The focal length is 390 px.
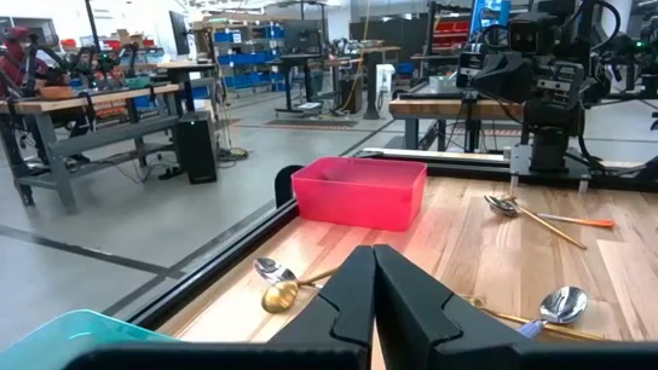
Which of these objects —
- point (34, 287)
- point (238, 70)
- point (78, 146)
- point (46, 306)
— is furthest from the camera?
point (238, 70)

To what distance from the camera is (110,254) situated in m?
2.417

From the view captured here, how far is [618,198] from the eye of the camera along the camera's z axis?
597 millimetres

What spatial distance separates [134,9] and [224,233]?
3.469 m

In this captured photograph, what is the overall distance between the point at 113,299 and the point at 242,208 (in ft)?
3.862

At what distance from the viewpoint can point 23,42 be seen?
293.7 cm

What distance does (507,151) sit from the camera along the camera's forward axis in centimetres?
79.1

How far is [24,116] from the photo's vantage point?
10.238ft

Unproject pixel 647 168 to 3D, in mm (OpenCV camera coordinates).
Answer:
(515, -26, 613)

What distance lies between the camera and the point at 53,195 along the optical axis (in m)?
3.523

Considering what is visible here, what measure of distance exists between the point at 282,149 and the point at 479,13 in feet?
9.468

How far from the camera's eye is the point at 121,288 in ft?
6.694

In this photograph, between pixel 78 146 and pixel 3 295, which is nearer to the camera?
pixel 3 295

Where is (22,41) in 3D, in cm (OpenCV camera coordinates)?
(-224.1, -104.7, 293.5)

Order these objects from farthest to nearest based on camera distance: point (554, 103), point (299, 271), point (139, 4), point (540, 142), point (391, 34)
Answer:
1. point (391, 34)
2. point (139, 4)
3. point (540, 142)
4. point (554, 103)
5. point (299, 271)

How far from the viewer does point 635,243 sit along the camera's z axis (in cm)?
46.7

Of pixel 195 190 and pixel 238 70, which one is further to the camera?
pixel 238 70

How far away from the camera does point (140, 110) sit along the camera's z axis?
3.971m

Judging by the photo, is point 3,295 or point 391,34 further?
point 391,34

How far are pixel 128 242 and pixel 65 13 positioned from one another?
3273mm

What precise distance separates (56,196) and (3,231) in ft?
2.222

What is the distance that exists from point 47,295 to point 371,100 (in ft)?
14.304

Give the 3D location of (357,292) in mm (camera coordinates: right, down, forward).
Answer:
(5, 20, 74)
